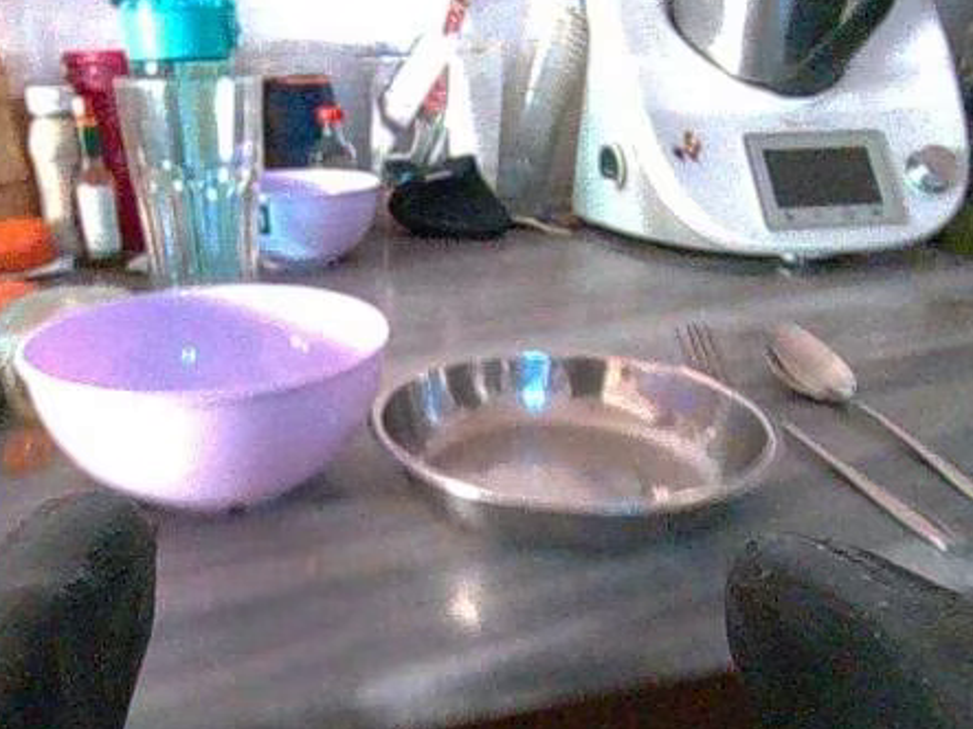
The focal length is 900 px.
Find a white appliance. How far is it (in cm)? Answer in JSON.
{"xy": [710, 161], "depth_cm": 68.1}
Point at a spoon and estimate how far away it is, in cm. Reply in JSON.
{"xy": [802, 363], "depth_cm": 45.8}
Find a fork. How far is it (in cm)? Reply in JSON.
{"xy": [695, 337], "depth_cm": 54.3}
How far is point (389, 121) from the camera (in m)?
0.823
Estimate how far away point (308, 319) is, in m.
0.396
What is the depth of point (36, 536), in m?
0.085
